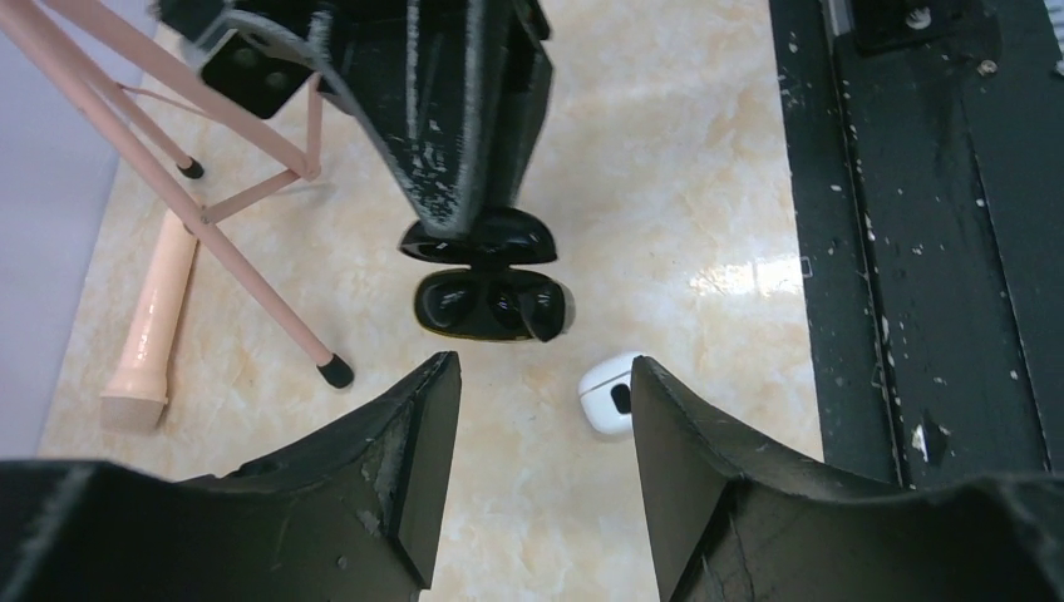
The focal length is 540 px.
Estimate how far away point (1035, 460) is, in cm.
27.4
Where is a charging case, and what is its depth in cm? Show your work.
Location: (489, 305)
Edges: (475, 224), (499, 341)
Size in the image = sqrt((499 - 475)^2 + (341 - 224)^2) = 119 px
True size ≈ 3.9 cm
Distance from the camera = focal length * true size / size in the image = 540 * 3.9 / 119 = 17.7 cm
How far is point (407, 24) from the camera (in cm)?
16.5
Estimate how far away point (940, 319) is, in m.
0.306
